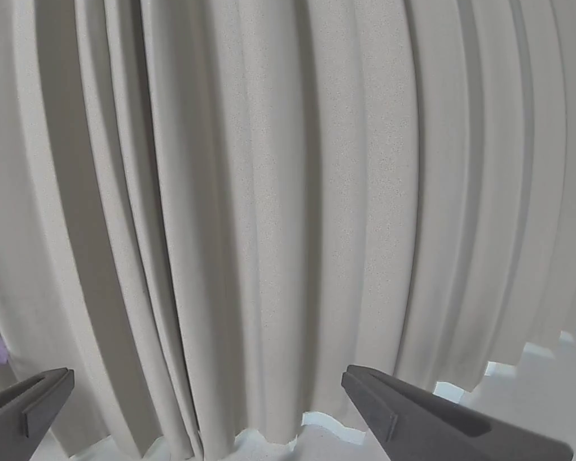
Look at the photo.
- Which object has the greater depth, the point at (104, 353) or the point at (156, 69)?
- The point at (104, 353)
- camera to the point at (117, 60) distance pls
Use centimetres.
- 35.1 cm
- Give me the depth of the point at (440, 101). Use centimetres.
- 54.4 cm
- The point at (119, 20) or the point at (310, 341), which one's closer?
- The point at (119, 20)
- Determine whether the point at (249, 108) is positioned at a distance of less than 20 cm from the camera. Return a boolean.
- False
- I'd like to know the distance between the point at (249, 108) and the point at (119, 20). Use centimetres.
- 25.6 cm
